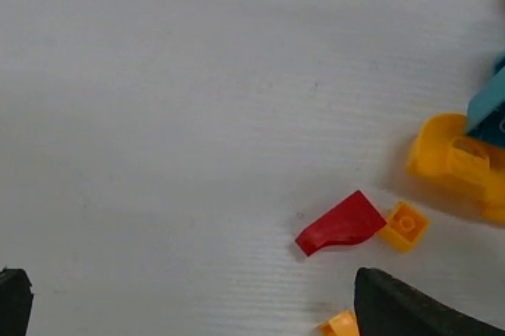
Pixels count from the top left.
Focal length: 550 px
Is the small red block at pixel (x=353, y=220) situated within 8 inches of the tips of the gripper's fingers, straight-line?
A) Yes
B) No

A

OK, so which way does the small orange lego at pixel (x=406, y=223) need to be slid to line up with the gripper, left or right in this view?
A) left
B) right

A

